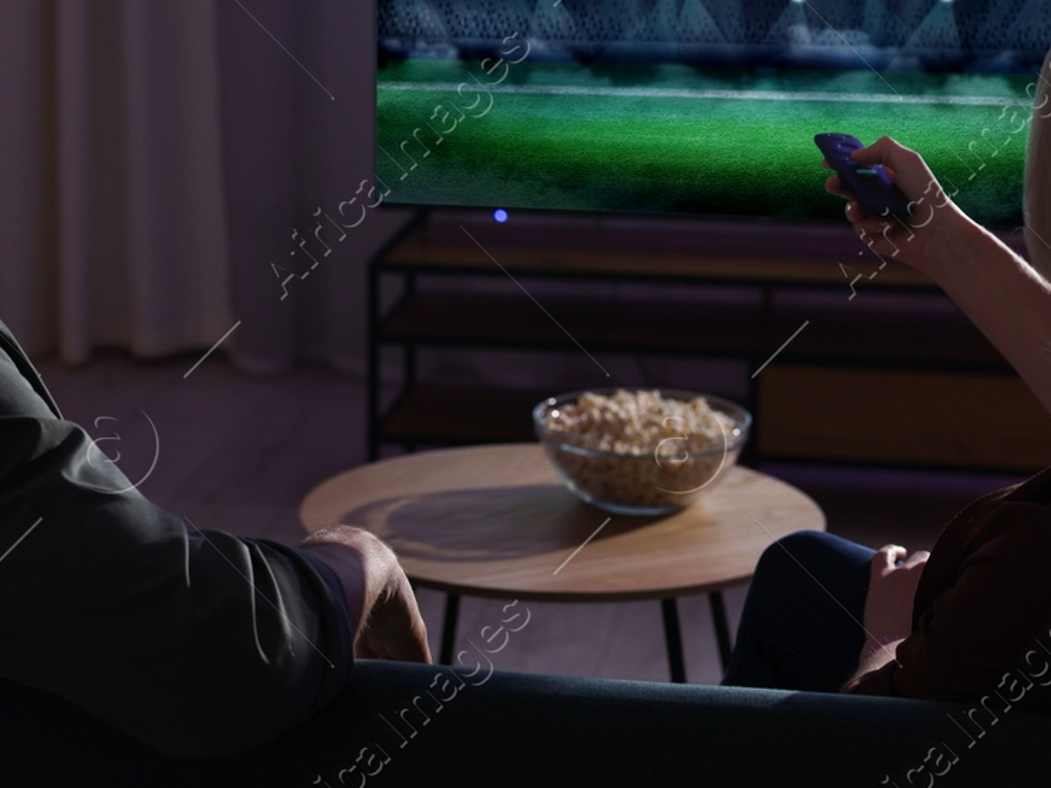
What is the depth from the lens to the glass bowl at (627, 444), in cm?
254.7
